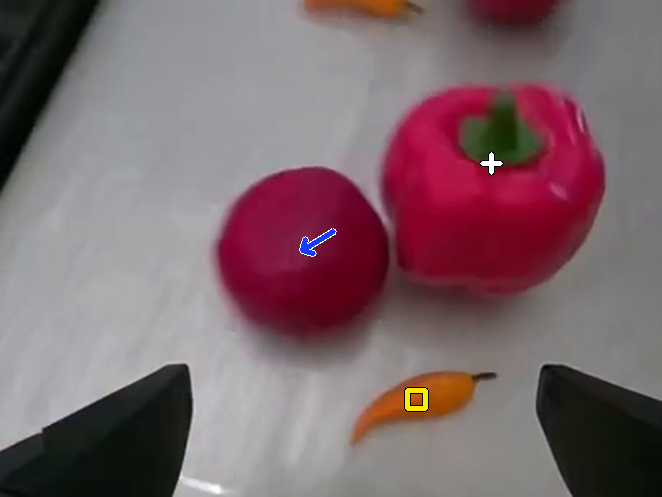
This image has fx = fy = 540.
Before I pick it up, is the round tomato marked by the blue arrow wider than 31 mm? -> yep
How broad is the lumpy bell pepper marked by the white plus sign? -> Around 73 mm, I'd say.
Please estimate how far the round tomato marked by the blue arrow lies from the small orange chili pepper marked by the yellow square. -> roughly 76 mm
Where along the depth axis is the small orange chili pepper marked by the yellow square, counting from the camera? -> Roughly 210 mm from the viewpoint.
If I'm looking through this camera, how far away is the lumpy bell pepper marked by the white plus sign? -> The depth is 168 mm.
